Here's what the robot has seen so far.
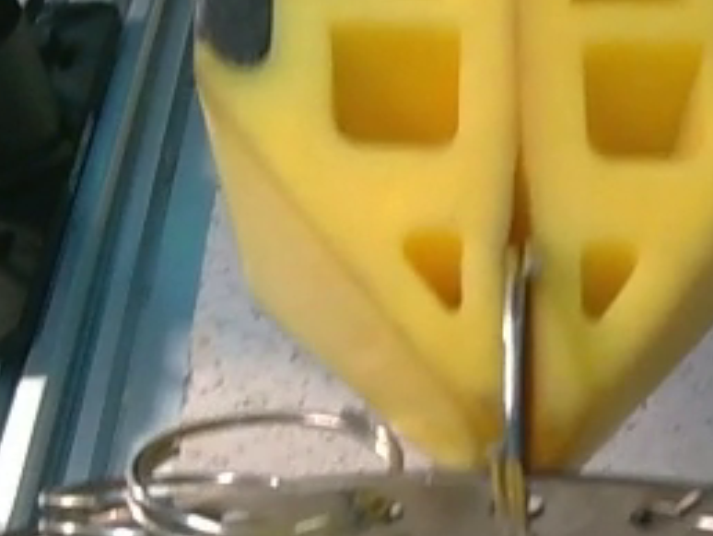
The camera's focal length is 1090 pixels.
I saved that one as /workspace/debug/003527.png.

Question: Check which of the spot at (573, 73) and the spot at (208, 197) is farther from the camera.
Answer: the spot at (208, 197)

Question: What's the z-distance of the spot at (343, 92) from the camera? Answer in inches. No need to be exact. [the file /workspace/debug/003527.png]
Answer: 4 inches

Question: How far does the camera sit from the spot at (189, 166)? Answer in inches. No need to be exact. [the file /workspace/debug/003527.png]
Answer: 18 inches

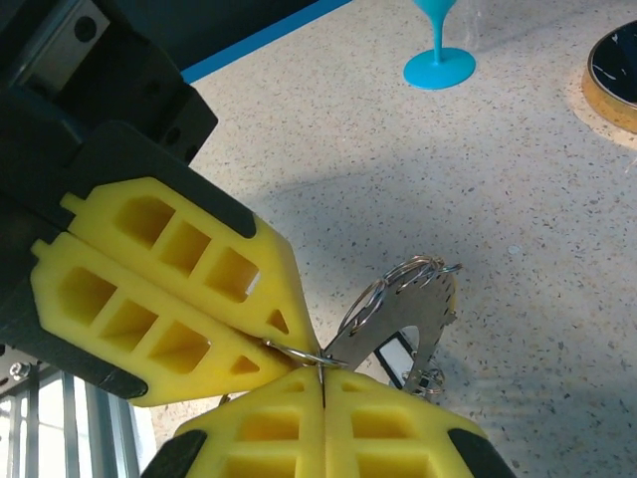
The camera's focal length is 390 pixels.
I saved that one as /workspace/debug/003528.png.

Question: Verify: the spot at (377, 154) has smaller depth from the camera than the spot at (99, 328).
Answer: no

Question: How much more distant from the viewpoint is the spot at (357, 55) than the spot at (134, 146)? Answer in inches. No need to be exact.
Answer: 16 inches

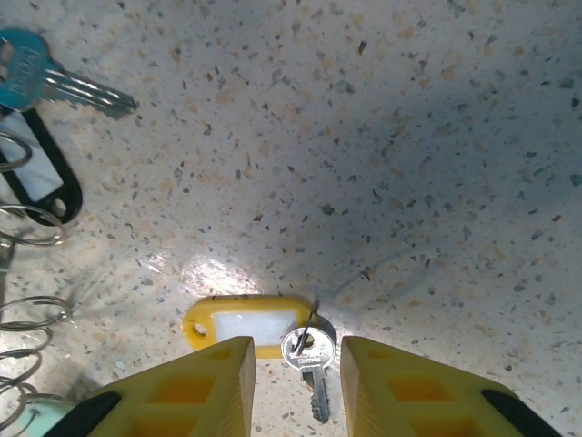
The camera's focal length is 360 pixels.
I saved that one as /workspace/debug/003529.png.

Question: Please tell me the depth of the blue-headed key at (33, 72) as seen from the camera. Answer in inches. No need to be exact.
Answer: 5 inches

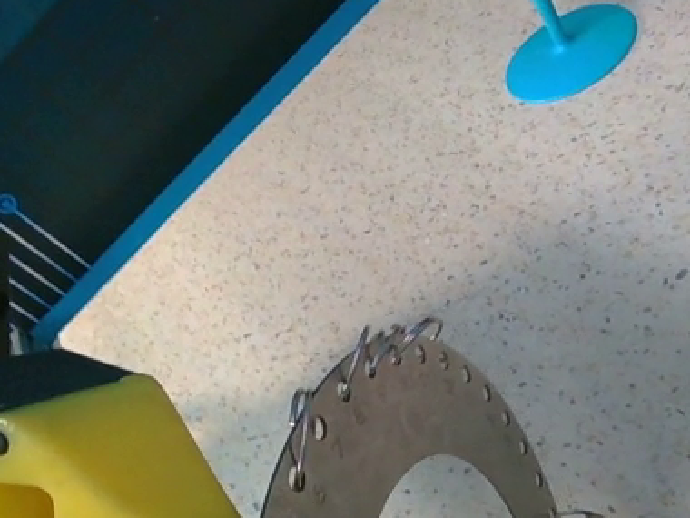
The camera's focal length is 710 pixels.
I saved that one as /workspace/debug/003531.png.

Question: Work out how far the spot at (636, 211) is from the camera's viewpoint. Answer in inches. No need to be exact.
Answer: 13 inches

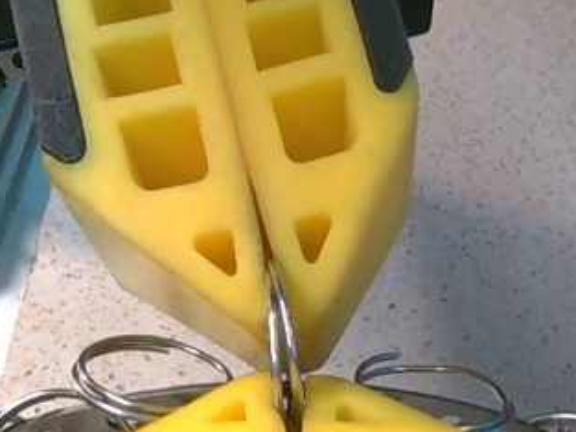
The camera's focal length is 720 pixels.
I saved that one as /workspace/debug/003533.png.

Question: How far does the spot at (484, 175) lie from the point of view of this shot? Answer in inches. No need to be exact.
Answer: 18 inches

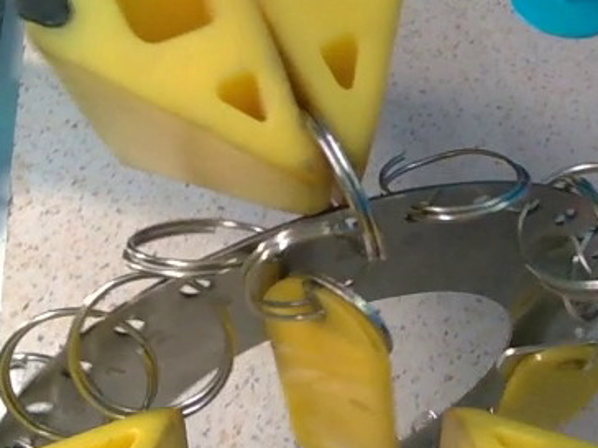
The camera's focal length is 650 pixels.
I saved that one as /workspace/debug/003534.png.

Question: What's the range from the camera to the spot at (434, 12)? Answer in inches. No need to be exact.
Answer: 18 inches

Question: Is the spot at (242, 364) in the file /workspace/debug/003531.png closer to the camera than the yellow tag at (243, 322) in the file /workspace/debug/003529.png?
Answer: no

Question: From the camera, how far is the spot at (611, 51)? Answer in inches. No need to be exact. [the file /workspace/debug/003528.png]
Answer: 13 inches

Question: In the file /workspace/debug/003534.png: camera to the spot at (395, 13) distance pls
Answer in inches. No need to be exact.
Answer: 3 inches

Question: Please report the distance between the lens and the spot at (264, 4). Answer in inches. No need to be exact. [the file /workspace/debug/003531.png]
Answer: 26 inches

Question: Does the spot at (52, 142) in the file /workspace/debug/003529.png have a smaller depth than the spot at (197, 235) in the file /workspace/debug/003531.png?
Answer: yes

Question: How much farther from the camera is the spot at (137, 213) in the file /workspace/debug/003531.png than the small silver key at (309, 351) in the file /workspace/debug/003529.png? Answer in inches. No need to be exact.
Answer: 22 inches

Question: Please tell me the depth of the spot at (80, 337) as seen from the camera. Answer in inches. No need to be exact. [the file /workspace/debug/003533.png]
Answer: 14 inches

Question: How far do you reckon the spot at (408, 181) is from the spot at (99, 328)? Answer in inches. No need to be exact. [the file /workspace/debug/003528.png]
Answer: 12 inches

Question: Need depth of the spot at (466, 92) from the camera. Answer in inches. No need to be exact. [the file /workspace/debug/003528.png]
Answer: 15 inches

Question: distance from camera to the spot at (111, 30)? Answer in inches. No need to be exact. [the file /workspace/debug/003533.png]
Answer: 4 inches

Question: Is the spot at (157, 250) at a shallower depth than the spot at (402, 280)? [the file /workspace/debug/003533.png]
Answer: yes

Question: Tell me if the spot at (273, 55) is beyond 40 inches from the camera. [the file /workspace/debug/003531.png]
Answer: no

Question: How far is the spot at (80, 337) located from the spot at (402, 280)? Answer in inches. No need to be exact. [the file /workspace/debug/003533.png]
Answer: 7 inches

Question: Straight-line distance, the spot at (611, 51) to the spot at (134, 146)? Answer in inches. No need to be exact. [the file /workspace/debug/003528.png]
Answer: 16 inches

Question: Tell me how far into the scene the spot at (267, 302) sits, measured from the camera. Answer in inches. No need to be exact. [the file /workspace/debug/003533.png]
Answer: 4 inches

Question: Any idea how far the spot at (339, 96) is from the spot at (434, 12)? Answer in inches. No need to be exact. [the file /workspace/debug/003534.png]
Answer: 16 inches

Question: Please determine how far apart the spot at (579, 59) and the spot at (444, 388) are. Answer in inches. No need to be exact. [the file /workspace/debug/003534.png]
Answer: 10 inches

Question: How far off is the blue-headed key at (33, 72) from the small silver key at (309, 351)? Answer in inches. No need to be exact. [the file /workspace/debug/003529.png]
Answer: 5 inches

